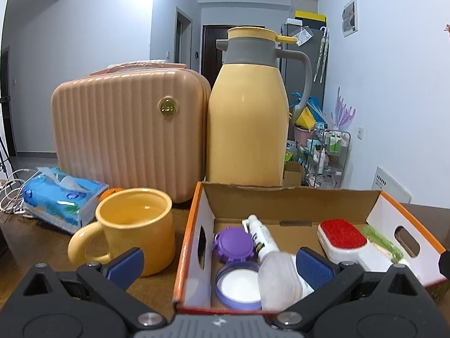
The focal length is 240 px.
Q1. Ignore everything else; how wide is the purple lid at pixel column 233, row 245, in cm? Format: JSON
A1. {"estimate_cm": 5.1}

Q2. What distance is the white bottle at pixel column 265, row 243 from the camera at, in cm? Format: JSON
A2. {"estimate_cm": 29.9}

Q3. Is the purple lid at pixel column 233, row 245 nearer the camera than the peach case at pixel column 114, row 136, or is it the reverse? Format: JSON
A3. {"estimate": "purple lid"}

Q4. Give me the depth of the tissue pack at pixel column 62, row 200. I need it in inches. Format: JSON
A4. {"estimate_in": 12.2}

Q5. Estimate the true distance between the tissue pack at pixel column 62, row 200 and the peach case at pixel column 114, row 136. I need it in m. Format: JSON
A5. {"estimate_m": 0.139}

